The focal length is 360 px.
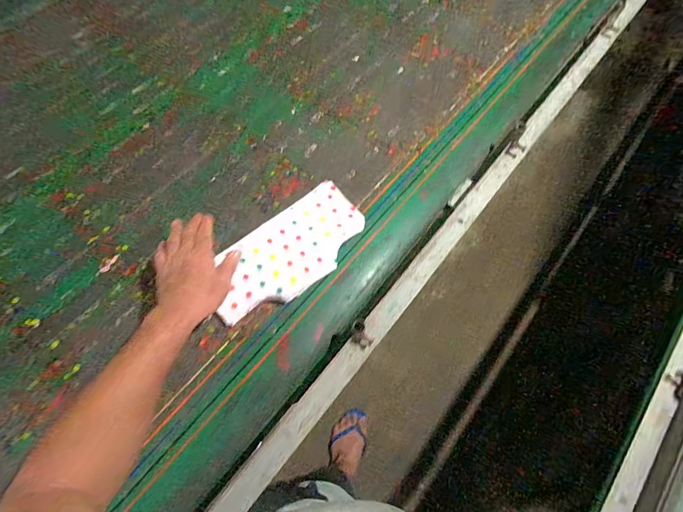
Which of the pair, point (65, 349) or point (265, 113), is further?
point (265, 113)

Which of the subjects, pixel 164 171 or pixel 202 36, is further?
pixel 202 36

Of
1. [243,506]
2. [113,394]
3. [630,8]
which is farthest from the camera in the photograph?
[630,8]

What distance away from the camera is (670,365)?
22.80 inches

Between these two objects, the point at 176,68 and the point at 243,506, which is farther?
the point at 176,68

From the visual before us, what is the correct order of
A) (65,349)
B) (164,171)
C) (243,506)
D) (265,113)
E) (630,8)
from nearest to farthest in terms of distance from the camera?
(243,506)
(65,349)
(164,171)
(265,113)
(630,8)

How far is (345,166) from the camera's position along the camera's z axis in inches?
29.09

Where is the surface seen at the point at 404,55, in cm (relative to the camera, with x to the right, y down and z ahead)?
(15.8, -50.1, 90.5)

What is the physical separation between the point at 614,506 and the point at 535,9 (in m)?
1.15

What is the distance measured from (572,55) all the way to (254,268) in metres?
0.99

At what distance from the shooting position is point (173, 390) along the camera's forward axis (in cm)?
56.1

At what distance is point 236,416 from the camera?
55.5 centimetres

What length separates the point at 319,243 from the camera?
25.12 inches

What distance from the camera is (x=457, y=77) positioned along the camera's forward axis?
34.11 inches

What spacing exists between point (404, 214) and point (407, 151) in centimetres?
15.3

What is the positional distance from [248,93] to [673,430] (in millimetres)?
996

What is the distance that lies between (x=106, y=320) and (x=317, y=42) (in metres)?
0.80

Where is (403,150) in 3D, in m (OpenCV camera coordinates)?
(0.130, -0.222, 0.760)

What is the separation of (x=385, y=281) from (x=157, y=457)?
1.444ft

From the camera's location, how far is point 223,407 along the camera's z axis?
1.832 ft

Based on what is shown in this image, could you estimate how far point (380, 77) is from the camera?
86.7 centimetres

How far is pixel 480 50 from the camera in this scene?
91.7cm

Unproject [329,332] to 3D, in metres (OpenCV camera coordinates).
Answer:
(-0.020, 0.129, 0.615)
